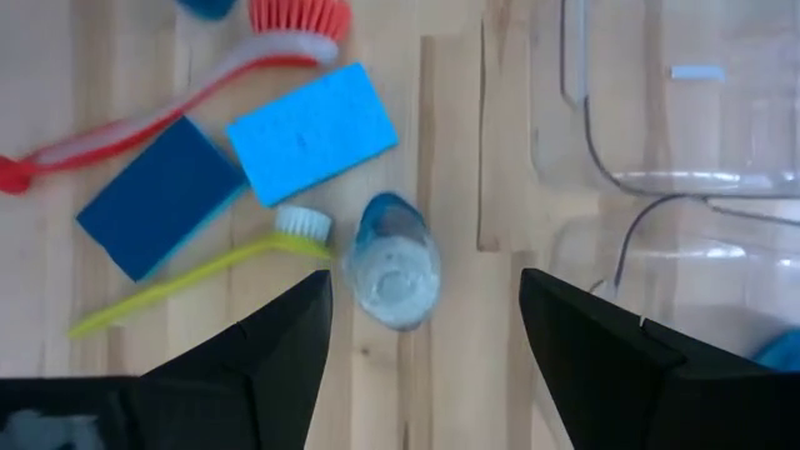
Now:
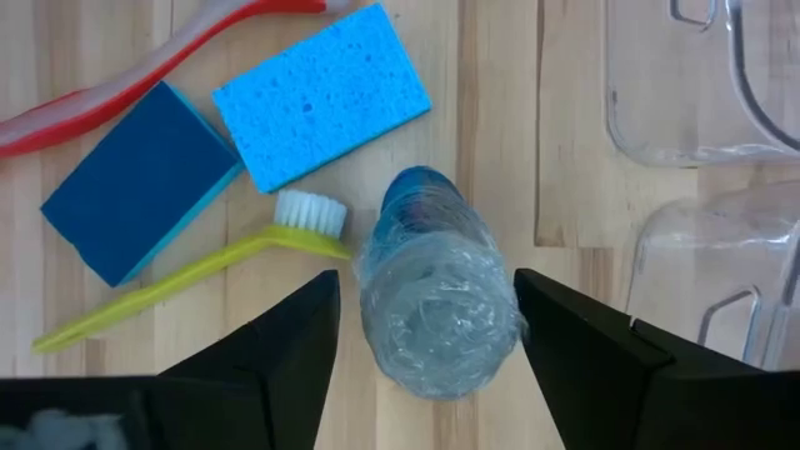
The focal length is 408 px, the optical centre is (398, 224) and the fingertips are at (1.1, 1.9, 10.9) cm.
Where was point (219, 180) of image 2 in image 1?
[227, 196]
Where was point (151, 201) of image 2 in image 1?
[171, 212]
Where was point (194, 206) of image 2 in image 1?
[205, 217]
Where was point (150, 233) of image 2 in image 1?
[169, 238]
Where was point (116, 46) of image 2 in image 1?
[143, 88]
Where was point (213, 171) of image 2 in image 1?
[222, 189]
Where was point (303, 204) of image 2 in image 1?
[297, 216]
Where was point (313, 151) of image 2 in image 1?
[305, 175]
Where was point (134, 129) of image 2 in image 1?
[159, 154]
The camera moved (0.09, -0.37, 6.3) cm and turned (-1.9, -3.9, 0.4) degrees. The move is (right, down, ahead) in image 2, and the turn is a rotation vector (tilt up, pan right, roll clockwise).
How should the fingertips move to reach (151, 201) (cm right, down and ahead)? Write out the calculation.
In image 1: (171, 212)
Lens distortion: small
Corrected for the turn = (171, 212) rotated by (1.9, 3.9, -0.4) degrees = (206, 201)
Shift in x = 206 - 151 = 55 px
Pixels from centre = 206 - 398 = -192 px
Depth = (focal length * move right - pixels from centre * move ahead) / shift = (408 * 0.09 - (-192) * 6.3) / 55 = (36.72 - (-1209.6)) / 55 = 1246.32 / 55 = 22.7 cm
Right of the camera = (x - centre x) * depth / focal length = (151 - 398) * 22.7 / 408 = -13.7 cm
Down from the camera = (y - centre y) * depth / focal length = (201 - 224) * 22.7 / 408 = -1.3 cm
Offset = (right, down, depth) - fingertips = (-13.7, -1.3, 22.7) - (1.1, 1.9, 10.9) = (-14.8, -3.2, 11.8) cm
Between the fingers? no
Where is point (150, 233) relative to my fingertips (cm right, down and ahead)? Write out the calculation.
In image 1: (169, 238)
Lens distortion: small
Corrected for the turn = (169, 238) rotated by (1.9, 3.9, -0.4) degrees = (204, 226)
Shift in x = 204 - 150 = 54 px
Pixels from centre = 204 - 398 = -194 px
Depth = (focal length * move right - pixels from centre * move ahead) / shift = (408 * 0.09 - (-194) * 6.3) / 54 = (36.72 - (-1222.2)) / 54 = 1258.92 / 54 = 23.3 cm
Right of the camera = (x - centre x) * depth / focal length = (150 - 398) * 23.3 / 408 = -14.2 cm
Down from the camera = (y - centre y) * depth / focal length = (233 - 224) * 23.3 / 408 = 0.5 cm
Offset = (right, down, depth) - fingertips = (-14.2, 0.5, 23.3) - (1.1, 1.9, 10.9) = (-15.3, -1.4, 12.4) cm
Between the fingers? no
